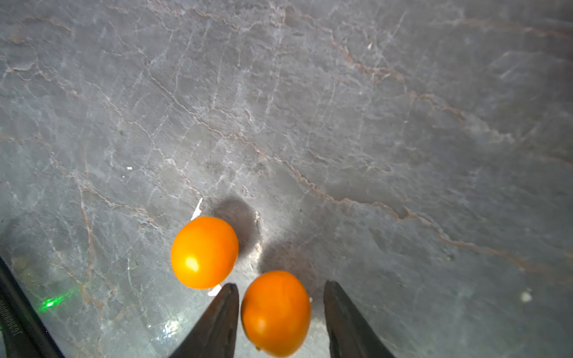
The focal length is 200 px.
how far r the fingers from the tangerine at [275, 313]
1.3 centimetres
